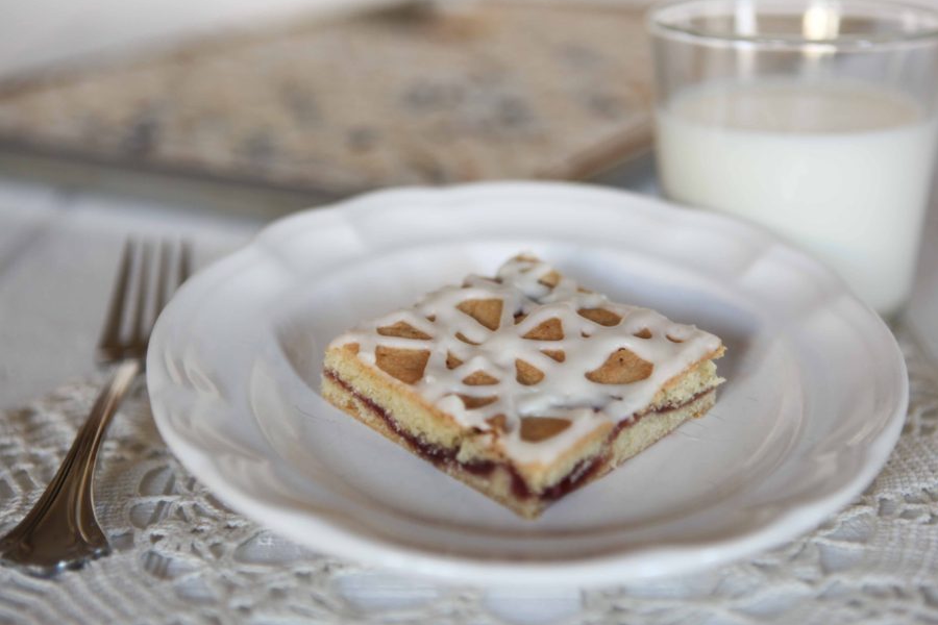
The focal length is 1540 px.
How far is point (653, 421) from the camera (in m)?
0.372
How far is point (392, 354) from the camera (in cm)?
37.9
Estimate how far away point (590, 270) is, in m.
0.446
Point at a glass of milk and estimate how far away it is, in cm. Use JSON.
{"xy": [806, 125], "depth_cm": 45.4}
